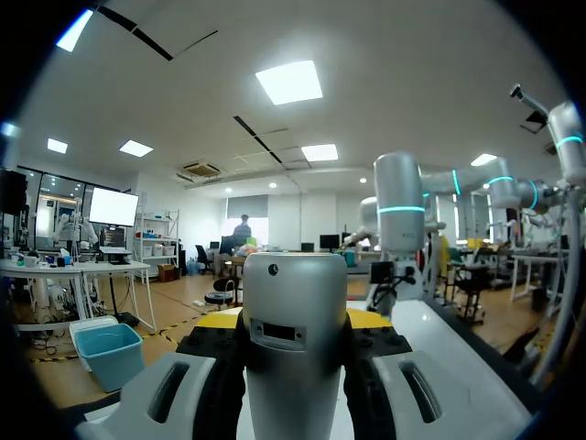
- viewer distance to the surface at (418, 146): 2.7 metres.
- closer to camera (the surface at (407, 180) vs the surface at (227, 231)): The surface at (407, 180).
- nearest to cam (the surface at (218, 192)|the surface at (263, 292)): The surface at (263, 292).
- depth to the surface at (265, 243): 5.4 metres.
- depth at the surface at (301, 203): 5.3 metres.
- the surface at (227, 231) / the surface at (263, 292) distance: 5.9 metres.
